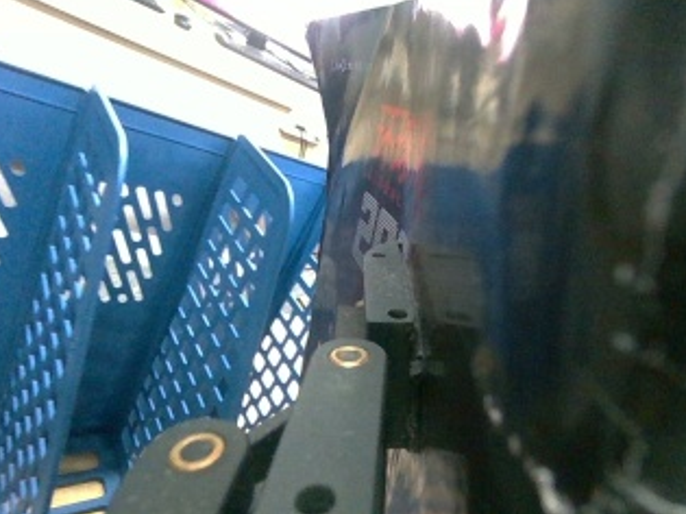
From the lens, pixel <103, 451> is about 14.7 in away.
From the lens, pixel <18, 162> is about 9.4 in away.
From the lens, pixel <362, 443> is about 2.2 in away.
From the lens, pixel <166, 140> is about 10.7 in away.
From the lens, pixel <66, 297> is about 8.8 in away.
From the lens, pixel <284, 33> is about 73.7 in away.
